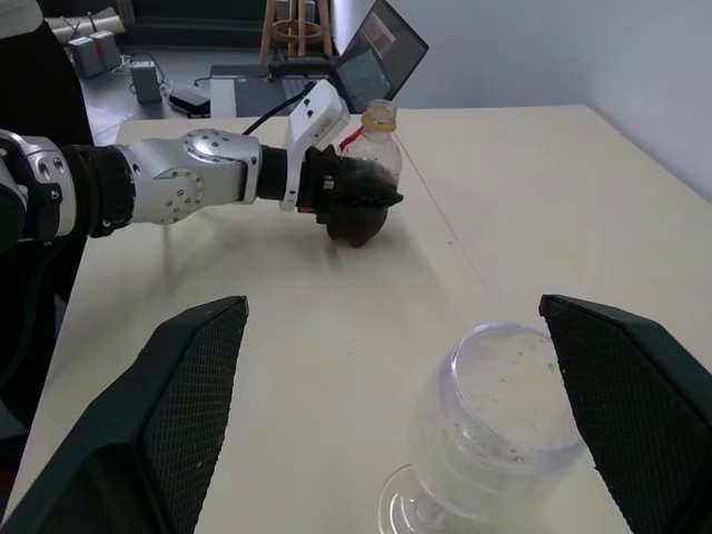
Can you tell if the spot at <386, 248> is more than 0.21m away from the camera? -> yes
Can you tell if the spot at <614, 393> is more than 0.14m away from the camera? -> no
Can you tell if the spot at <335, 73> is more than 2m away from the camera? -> no
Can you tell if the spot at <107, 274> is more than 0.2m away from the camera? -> yes
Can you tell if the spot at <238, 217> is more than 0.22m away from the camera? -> yes
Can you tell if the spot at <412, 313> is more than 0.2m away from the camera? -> yes
